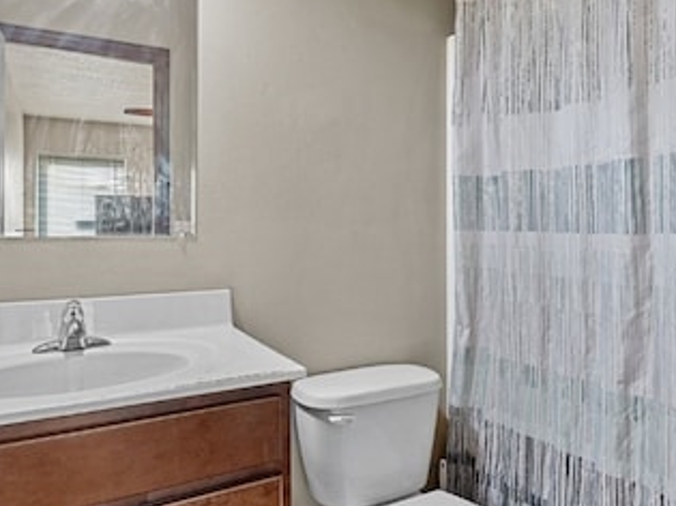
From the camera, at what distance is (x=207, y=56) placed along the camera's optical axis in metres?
1.61

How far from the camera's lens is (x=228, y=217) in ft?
5.44

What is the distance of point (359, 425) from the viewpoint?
1594mm

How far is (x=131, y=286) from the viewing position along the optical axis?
154cm

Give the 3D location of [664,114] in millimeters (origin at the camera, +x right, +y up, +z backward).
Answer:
(784, 334, -1283)

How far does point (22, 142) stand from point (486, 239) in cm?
140

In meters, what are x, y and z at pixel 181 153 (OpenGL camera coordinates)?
(-0.44, 0.29, -1.59)

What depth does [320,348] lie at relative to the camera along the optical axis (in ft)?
5.96

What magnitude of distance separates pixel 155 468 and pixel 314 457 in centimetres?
66

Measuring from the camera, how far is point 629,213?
1.39m

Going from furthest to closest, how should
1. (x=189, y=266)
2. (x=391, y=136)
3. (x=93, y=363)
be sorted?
(x=391, y=136) > (x=189, y=266) > (x=93, y=363)

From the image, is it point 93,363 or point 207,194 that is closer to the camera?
point 93,363

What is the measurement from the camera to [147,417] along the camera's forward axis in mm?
1036

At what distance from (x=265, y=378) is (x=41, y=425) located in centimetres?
39

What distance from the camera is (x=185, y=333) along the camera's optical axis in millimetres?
1544

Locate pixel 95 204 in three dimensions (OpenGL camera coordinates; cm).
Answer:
(-64, 13, -150)

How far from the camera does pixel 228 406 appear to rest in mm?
1112

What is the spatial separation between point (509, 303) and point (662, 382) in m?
0.53

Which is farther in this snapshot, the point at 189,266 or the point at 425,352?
the point at 425,352

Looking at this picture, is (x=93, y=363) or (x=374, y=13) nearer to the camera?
(x=93, y=363)

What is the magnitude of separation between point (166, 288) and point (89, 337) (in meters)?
0.25

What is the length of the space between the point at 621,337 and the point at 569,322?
0.17 m

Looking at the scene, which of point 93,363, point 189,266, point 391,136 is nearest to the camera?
point 93,363
